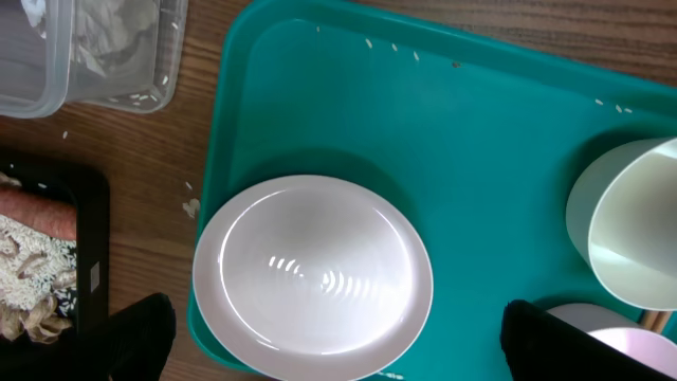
Prompt: right of the claw: the carrot?
Response: No.

Prompt: Where does the plate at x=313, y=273 sit laterally compared with the fingertips (meters)?
Response: 0.021 m left.

Prompt: What forward distance along the approach axis separates the fingertips from the carrot (meters)?
Response: 0.145 m.

